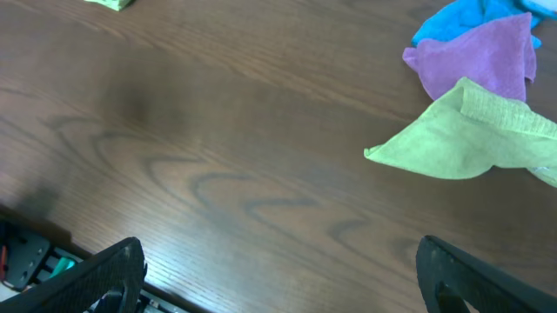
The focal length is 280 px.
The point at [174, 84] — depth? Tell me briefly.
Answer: Roughly 53.6cm.
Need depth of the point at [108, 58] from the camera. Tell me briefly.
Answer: 56.7cm from the camera.
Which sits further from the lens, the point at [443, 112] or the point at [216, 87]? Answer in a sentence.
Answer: It's the point at [216, 87].
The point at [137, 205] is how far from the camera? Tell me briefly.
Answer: About 45.7cm from the camera.
